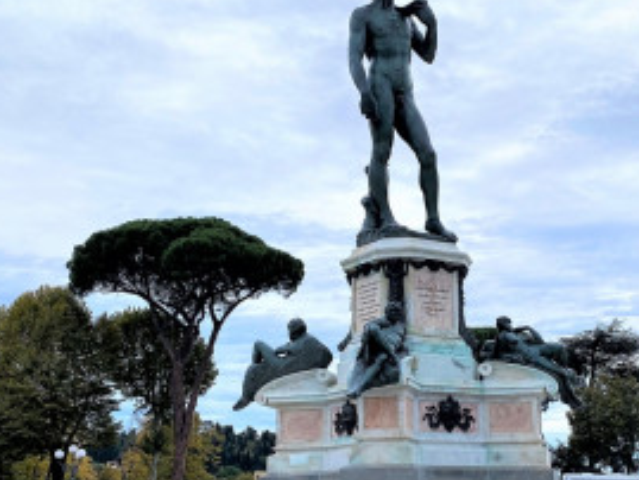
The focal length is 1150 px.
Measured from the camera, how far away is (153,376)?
169ft

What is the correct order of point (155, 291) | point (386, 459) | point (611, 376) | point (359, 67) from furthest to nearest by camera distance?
1. point (611, 376)
2. point (155, 291)
3. point (359, 67)
4. point (386, 459)

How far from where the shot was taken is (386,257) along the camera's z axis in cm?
1508

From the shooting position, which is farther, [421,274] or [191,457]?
[191,457]

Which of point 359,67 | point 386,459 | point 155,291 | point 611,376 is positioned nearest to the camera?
point 386,459

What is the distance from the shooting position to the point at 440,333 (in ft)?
49.3

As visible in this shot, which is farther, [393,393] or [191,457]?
[191,457]

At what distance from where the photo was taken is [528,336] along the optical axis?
15.5 metres

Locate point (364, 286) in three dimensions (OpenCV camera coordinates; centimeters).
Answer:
(61, 63, 1546)

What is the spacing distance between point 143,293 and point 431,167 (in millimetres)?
31958

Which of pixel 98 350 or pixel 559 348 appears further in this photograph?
pixel 98 350

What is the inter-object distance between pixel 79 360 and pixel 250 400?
37.5 metres

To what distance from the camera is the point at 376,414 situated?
13927mm

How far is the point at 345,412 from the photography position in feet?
46.8

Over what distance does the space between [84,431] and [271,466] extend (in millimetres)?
38710

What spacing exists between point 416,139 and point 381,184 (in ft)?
2.73

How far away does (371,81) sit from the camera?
16037 millimetres

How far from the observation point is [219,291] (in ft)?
149

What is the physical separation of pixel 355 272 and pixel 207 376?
34.3 meters

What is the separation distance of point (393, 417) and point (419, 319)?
5.23 ft

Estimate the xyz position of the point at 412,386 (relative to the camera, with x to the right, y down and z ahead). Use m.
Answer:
(1.13, 1.78, 13.87)

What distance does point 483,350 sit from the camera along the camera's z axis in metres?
15.5

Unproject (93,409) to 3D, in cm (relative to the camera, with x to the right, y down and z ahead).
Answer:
(-1003, 761, 5188)
